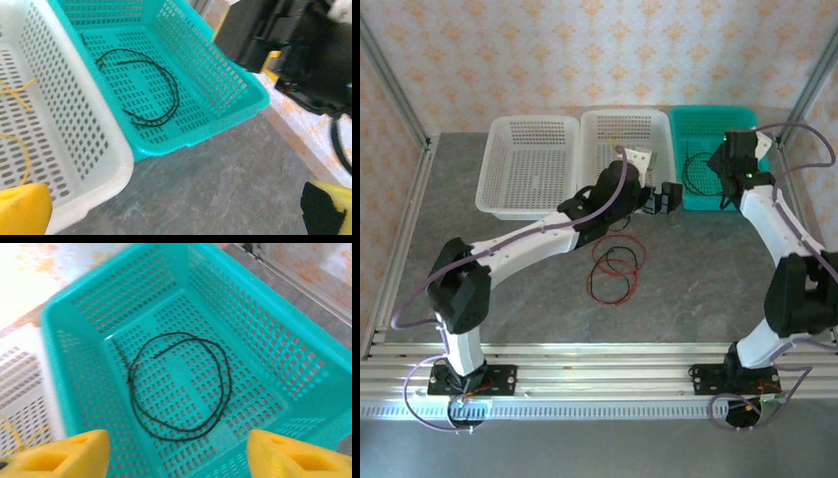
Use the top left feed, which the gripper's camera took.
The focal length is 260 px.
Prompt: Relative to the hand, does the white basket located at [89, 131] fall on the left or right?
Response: left

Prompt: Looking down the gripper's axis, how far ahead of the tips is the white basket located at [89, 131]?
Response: around 6.9 in

